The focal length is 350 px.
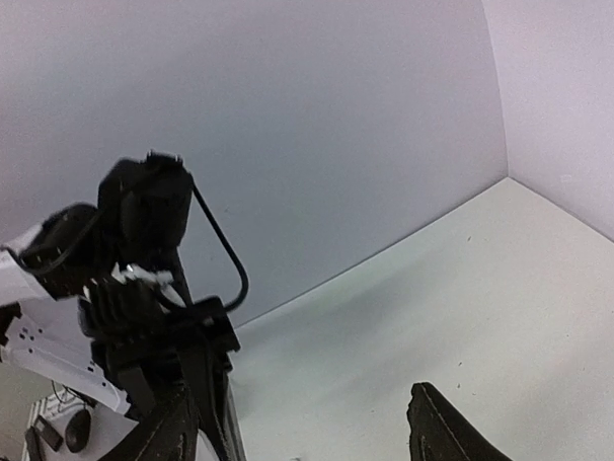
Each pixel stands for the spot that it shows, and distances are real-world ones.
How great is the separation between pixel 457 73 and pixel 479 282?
14.51 inches

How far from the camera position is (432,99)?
555 millimetres

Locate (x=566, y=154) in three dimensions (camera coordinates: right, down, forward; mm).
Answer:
(474, -138, 503)

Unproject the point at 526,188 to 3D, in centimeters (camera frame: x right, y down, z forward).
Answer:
(46.7, -8.8, 63.9)

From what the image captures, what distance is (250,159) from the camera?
20.25 inches

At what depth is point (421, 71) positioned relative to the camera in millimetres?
524

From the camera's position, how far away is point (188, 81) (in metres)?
0.431

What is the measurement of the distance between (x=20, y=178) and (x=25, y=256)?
0.254m

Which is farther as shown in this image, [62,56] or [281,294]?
[281,294]

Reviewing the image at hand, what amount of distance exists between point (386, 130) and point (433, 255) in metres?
0.244

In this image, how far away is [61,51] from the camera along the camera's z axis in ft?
1.140

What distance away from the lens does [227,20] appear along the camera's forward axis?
0.405 meters

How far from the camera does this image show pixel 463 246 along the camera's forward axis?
23.65 inches

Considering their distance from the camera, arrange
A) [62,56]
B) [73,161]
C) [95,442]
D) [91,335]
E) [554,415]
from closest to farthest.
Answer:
1. [91,335]
2. [554,415]
3. [62,56]
4. [73,161]
5. [95,442]

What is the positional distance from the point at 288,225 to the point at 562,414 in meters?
0.509

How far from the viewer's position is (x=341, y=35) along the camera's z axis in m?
0.460

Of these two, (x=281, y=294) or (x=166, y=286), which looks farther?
(x=281, y=294)

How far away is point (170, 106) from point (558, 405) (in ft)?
2.152

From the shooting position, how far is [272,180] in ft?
1.777

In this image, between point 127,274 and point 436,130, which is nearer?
point 127,274

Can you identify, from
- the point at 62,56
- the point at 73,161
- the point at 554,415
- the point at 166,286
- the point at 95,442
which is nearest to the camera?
the point at 166,286

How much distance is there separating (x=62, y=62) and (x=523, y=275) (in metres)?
0.769

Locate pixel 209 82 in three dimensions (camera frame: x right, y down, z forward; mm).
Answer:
(-135, -205, 441)
